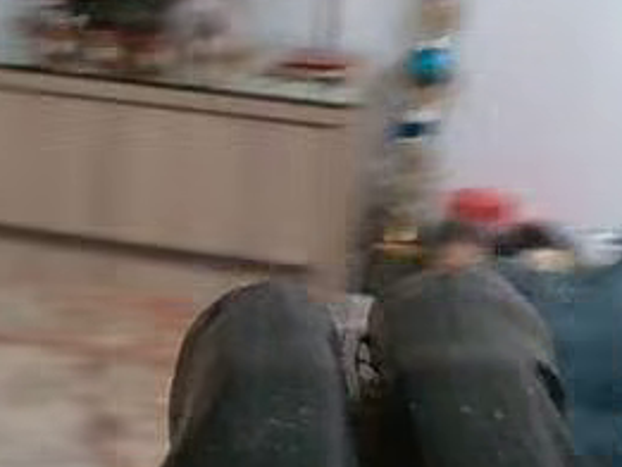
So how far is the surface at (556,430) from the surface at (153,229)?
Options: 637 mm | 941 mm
941 mm
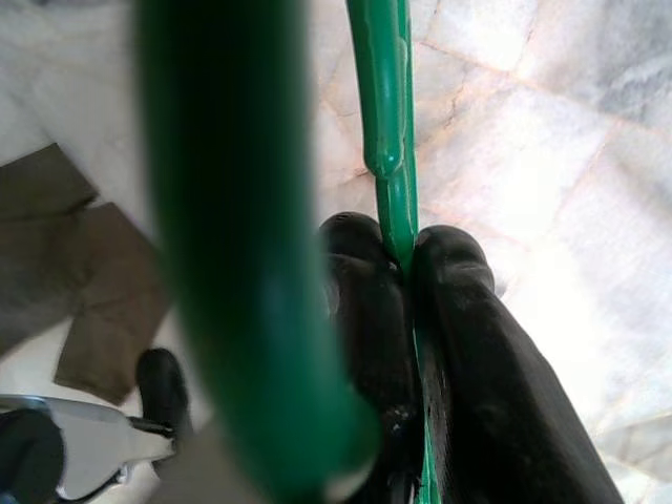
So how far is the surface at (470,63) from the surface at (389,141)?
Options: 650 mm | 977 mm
650 mm
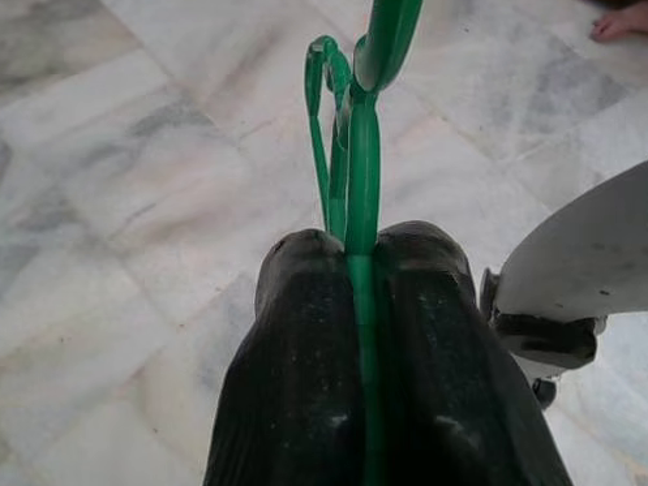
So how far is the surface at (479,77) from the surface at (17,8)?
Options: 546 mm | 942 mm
942 mm
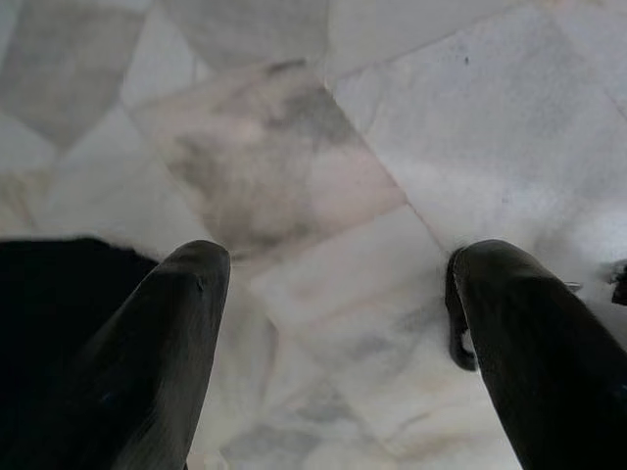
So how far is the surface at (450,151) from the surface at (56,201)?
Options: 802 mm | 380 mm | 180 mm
802 mm
